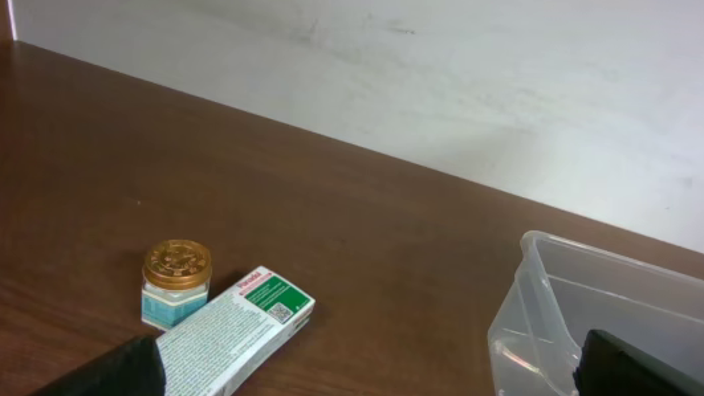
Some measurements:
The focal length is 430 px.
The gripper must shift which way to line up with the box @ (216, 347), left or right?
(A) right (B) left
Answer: (B)
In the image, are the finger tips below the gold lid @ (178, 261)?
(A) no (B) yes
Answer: (B)
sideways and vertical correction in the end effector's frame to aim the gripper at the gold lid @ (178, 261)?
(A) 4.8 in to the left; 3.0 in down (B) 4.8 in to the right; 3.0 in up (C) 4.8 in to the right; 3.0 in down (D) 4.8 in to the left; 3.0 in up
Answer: (A)
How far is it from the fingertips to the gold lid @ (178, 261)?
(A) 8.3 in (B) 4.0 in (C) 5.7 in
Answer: (A)
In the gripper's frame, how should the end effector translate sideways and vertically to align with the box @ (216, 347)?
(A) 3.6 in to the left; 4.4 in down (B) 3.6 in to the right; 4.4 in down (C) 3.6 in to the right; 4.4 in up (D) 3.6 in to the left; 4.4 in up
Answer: (A)
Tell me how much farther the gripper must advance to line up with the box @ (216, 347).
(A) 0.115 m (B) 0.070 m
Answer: (A)
